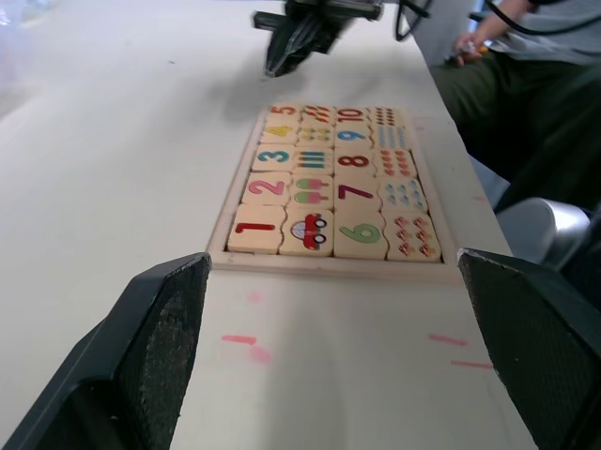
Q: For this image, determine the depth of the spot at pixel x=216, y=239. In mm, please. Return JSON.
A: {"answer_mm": 205}
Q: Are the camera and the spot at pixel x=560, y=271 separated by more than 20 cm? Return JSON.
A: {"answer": true}
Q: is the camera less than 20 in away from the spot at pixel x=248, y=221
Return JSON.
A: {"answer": true}
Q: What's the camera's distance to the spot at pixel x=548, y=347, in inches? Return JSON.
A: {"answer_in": 2.6}
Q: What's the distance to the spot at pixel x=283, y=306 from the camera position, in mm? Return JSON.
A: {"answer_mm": 175}
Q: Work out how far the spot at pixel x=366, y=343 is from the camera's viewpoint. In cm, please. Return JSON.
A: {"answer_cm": 16.0}
